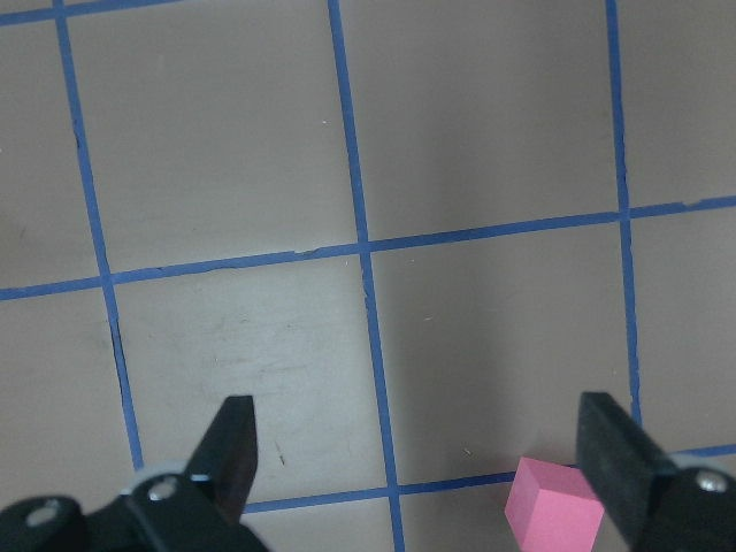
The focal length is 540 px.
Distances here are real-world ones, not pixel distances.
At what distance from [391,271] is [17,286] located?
343mm

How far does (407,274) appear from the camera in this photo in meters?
0.494

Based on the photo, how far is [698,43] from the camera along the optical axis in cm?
47.2

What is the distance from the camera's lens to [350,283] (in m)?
0.494

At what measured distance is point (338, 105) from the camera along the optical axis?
47.6 cm

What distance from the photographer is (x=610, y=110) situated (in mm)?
478

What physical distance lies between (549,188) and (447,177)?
9.2 centimetres

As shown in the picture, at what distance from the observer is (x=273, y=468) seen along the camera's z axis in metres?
0.515

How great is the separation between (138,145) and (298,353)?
23.6cm

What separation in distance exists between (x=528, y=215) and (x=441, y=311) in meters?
0.118

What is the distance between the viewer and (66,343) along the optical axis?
1.636 feet

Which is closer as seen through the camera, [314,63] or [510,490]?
[314,63]

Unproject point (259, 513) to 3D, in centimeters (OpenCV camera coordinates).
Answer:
(-11.4, 23.2, 52.0)

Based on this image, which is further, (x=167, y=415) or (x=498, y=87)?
(x=167, y=415)

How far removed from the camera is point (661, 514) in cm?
8.9

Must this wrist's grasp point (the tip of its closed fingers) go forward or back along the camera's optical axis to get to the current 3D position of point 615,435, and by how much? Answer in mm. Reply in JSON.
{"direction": "back", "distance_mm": 39}

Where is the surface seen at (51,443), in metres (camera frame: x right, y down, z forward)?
(-0.311, 0.161, 0.510)

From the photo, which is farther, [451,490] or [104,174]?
[451,490]

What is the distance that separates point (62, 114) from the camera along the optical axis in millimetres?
474

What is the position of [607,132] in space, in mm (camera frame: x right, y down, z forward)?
(206, -126, 480)

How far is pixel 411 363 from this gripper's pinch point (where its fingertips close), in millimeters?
348

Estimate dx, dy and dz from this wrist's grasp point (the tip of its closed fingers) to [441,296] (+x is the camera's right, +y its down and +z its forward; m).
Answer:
(0.047, -0.018, 0.337)

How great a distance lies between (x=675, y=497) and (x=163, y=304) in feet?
1.549

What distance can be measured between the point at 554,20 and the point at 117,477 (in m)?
0.583

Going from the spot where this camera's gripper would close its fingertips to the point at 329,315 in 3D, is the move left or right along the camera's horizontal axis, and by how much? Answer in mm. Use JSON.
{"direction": "left", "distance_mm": 56}
